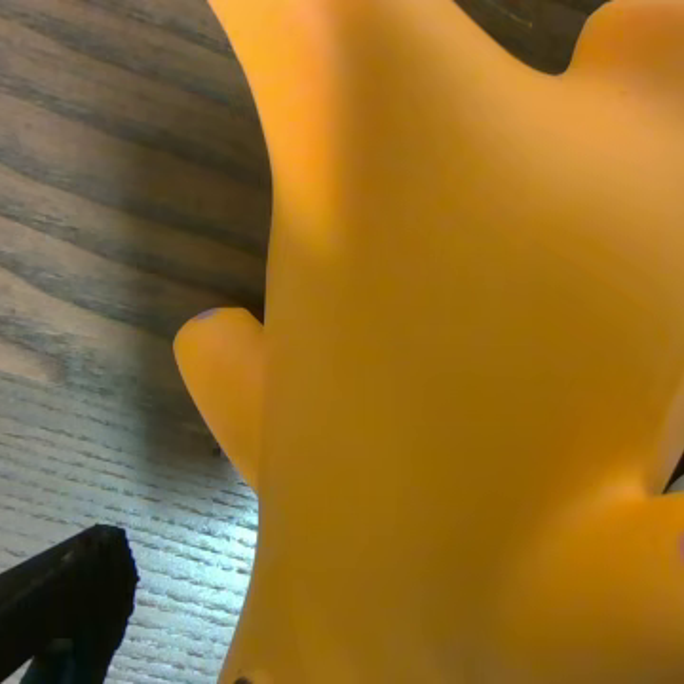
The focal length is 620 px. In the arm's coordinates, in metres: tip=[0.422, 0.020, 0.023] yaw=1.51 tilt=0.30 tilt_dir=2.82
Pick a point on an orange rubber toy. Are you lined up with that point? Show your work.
Orange rubber toy: at (451, 407)
Going straight down, the gripper lands at: (408, 561)
Gap right in the picture ≈ 0.003 m
Gap up in the picture ≈ 0.029 m
Picture right, in the arm's axes = (cos(yaw), sin(yaw)) = (cos(1.51), sin(1.51)) = (0.061, 0.998)
Picture up, in the arm's axes = (-sin(yaw), cos(yaw)) = (-0.998, 0.061)
Move = gap right · picture right + gap up · picture up = 0.003 · (0.061, 0.998) + 0.029 · (-0.998, 0.061) = (-0.029, 0.005) m
Goal = tip + move = (0.422, 0.020) + (-0.029, 0.005) = (0.393, 0.025) m
Distance to move = √((-0.029)² + 0.005²) = 0.029 m
Lined up (within 0.02 m)? 0.029 ≥ 0.02, so no
